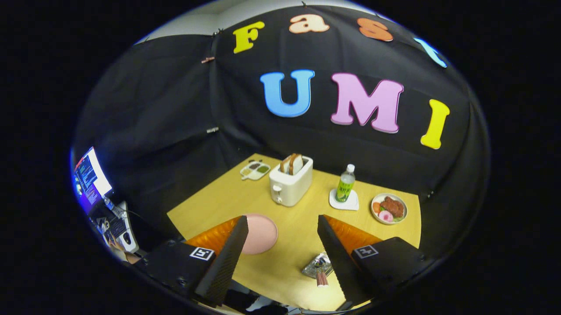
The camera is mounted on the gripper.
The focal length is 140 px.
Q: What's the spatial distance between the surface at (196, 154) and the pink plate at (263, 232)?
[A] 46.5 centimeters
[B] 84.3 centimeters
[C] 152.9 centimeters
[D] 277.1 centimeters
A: B
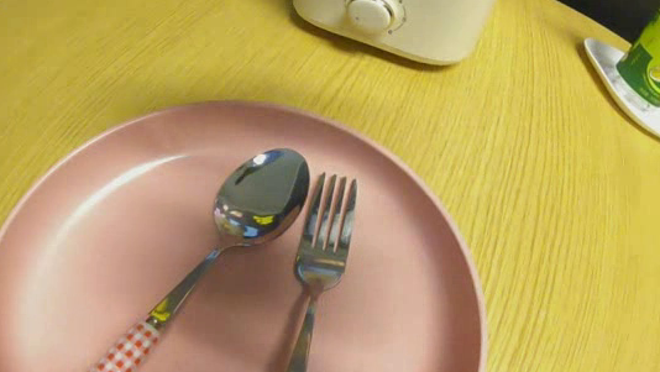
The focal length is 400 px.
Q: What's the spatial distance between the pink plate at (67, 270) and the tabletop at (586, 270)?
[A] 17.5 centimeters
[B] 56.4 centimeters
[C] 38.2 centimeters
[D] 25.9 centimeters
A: D
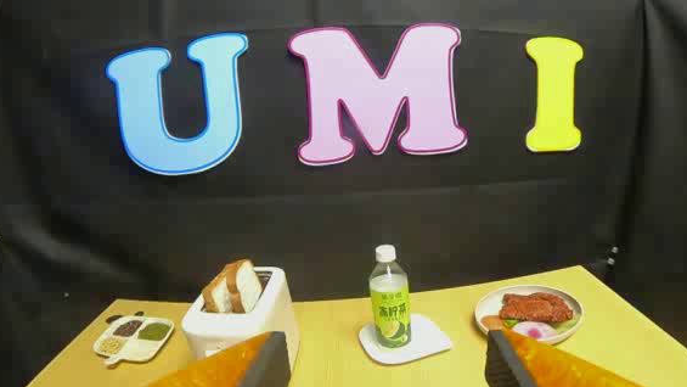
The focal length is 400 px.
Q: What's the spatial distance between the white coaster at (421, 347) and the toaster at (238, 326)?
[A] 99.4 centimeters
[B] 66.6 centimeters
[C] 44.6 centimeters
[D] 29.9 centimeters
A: D
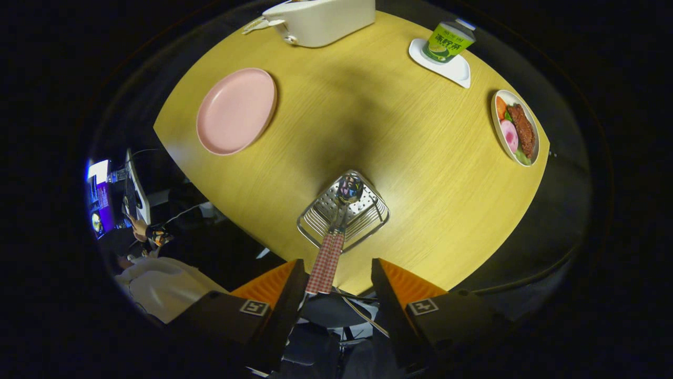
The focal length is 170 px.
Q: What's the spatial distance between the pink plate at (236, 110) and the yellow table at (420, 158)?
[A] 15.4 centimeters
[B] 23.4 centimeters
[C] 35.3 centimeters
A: C
